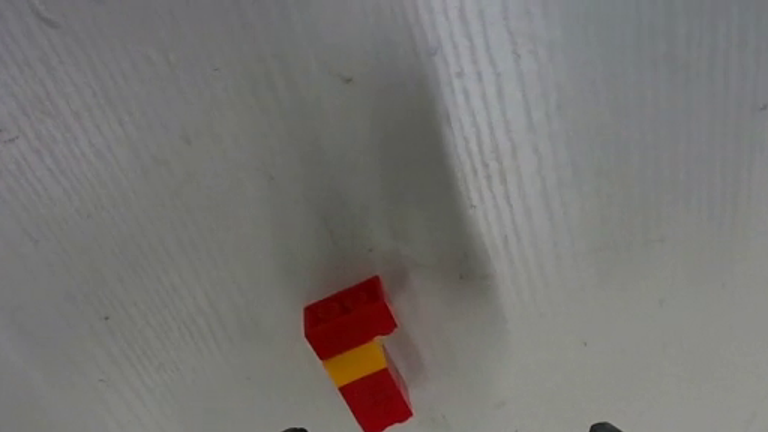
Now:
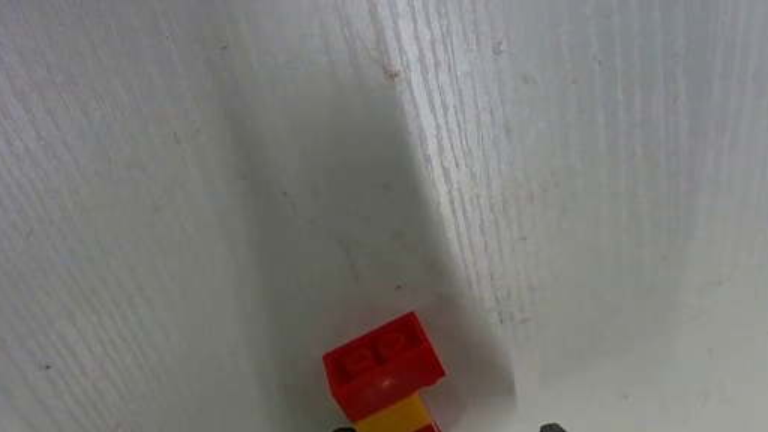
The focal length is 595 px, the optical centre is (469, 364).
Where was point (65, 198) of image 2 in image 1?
[111, 188]
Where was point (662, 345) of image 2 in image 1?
[612, 297]
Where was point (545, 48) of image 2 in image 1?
[470, 49]
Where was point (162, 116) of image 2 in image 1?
[176, 123]
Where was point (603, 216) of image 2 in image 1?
[541, 185]
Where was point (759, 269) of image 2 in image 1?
[697, 227]
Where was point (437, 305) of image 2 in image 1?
[404, 264]
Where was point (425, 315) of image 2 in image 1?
[395, 273]
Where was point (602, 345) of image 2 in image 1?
[555, 298]
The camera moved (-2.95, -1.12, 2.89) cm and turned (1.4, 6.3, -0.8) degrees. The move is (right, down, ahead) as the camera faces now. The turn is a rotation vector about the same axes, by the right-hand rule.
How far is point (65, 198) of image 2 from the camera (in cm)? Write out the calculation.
In image 1: (111, 188)
Lens distortion: small
Corrected for the turn = (111, 188) rotated by (-1.4, -6.3, 0.8) degrees = (21, 185)
Parallax in x = 21 - 65 = -44 px
Pixels from centre = 21 - 469 = -448 px
Depth = (focal length · move right - pixels from centre · move ahead) / parallax = (595 · (-2.95) - (-448) · 2.89) / (-44) = (-1755.25 - (-1294.72)) / (-44) = -460.53 / (-44) = 10.5 cm
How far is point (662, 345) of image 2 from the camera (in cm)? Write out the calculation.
In image 1: (612, 297)
Lens distortion: small
Corrected for the turn = (612, 297) rotated by (-1.4, -6.3, 0.8) degrees = (545, 314)
Parallax in x = 545 - 662 = -117 px
Pixels from centre = 545 - 469 = 76 px
Depth = (focal length · move right - pixels from centre · move ahead) / parallax = (595 · (-2.95) - 76 · 2.89) / (-117) = (-1755.25 - 219.64) / (-117) = -1974.89 / (-117) = 16.9 cm
